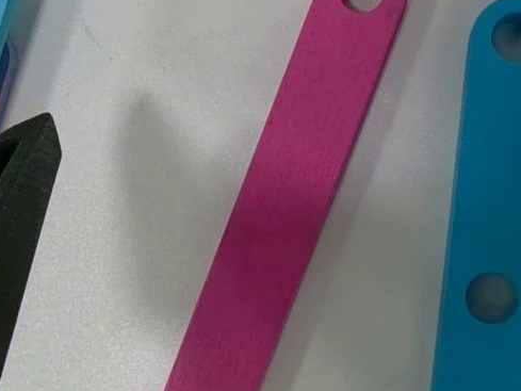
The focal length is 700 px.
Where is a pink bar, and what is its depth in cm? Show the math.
Position in the image: (343, 45)
Edges: (225, 228), (309, 260)
Size in the image = √((309 − 225)² + (260 − 228)²) = 90 px
Actual size ≈ 1.8 cm
Depth = focal length × actual size / size in the image = 700 × 1.8 / 90 = 14.0 cm
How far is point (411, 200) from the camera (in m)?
0.142
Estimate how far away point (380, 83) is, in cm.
14.5
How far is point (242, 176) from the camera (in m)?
0.149
